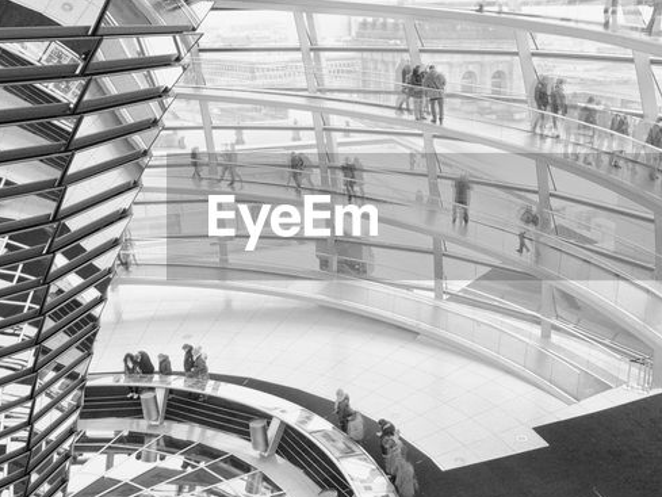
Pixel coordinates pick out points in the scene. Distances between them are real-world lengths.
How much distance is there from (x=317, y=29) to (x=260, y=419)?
10.1 meters

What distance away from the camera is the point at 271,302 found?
76.6 ft

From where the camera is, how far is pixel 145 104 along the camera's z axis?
7.40 metres

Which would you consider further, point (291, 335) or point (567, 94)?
point (291, 335)

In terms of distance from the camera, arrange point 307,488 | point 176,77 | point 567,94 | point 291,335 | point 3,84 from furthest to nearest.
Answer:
point 291,335, point 567,94, point 307,488, point 176,77, point 3,84

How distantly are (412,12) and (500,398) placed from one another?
28.2 ft

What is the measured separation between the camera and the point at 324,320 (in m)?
22.1

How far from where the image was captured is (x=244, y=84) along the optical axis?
2230 cm

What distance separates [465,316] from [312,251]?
5218 mm

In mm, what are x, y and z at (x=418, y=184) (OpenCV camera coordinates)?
(2366, -1674, 20453)

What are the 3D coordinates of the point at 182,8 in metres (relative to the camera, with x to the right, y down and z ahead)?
(-1.15, -1.93, 6.47)

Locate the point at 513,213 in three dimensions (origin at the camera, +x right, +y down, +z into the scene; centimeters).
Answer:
(447, -86, 1874)

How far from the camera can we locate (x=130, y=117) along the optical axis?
7093 mm

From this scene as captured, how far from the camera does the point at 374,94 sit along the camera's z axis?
788 inches

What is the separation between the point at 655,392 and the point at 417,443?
5588mm

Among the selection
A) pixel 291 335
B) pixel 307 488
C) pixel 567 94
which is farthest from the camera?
pixel 291 335

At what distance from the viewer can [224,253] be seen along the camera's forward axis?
2375cm

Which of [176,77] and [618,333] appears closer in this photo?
[176,77]

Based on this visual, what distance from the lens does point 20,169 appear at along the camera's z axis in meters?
6.47

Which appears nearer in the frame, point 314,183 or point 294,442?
point 294,442

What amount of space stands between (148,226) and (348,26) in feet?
29.0

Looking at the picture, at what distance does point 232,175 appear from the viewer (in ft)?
74.8

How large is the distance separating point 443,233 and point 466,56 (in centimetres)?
496
